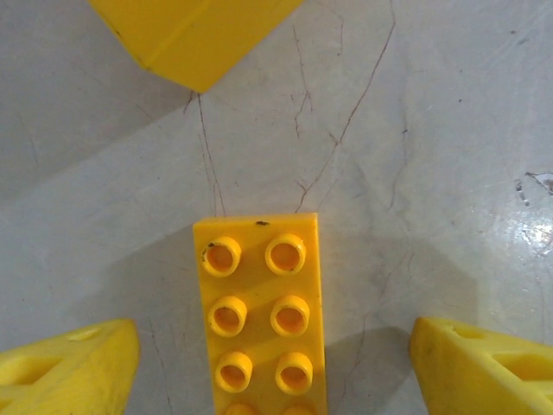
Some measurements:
Operator: Depth estimate for the yellow brick at 260,321, please.
Robot: The depth is 8.6 cm.
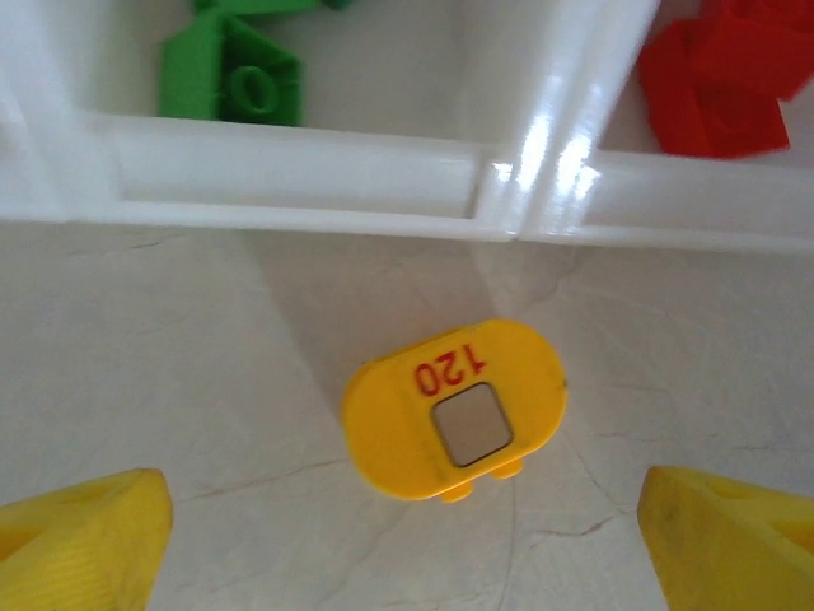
Operator: Depth estimate for the yellow lego at 454,407, please.
Robot: The depth is 13.5 cm.
